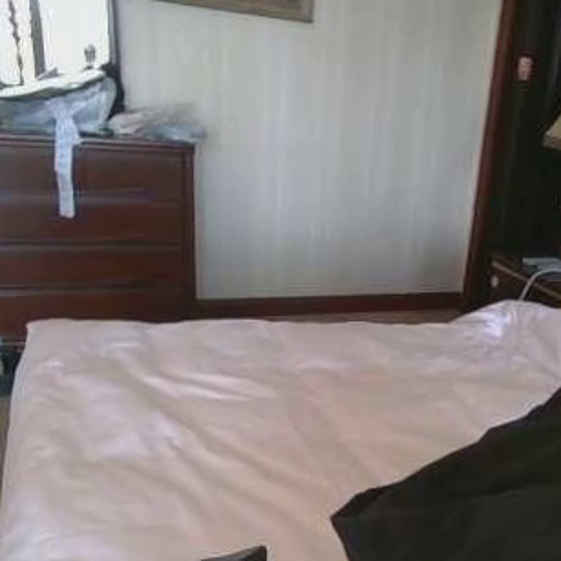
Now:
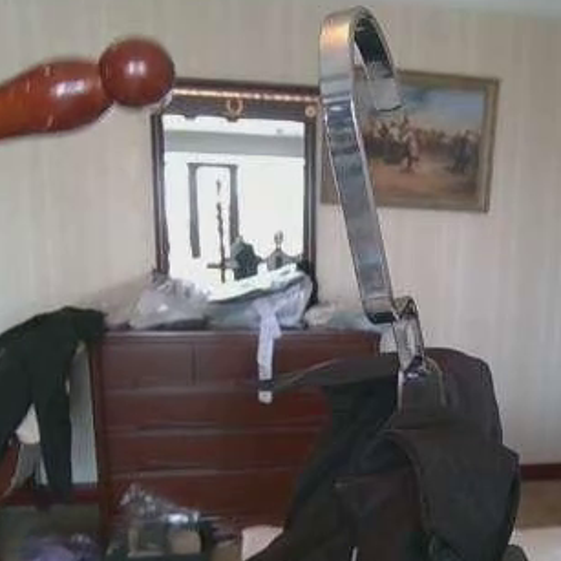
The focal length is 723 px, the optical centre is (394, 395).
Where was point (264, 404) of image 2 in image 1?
[66, 219]
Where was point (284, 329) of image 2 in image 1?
[84, 136]
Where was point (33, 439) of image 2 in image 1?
out of view
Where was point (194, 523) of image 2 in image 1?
out of view
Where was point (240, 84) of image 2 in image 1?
out of view
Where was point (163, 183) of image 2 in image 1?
out of view
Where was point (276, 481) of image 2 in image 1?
[86, 303]
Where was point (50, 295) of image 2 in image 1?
out of view
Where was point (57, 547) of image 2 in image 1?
out of view
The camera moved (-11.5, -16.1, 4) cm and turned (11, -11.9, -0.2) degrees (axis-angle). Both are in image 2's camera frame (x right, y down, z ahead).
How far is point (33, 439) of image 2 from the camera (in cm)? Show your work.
Match in image 1: out of view, so can't triangulate
Depth ≈ 256.6 cm
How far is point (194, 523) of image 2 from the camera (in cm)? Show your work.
Match in image 1: out of view, so can't triangulate
Depth ≈ 298.0 cm
